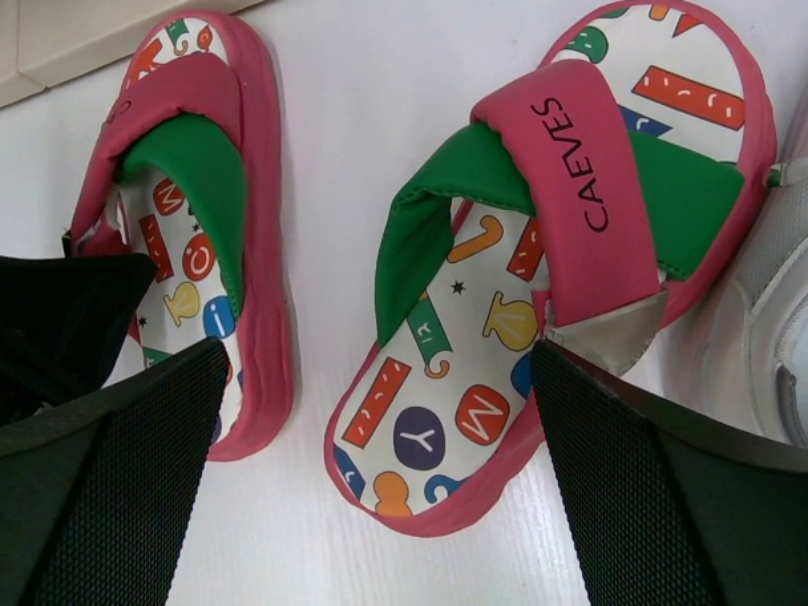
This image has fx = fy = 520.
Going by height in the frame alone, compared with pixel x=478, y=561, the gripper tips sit higher.
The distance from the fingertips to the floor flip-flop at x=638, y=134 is 4.6 in.
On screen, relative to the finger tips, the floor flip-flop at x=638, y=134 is higher.
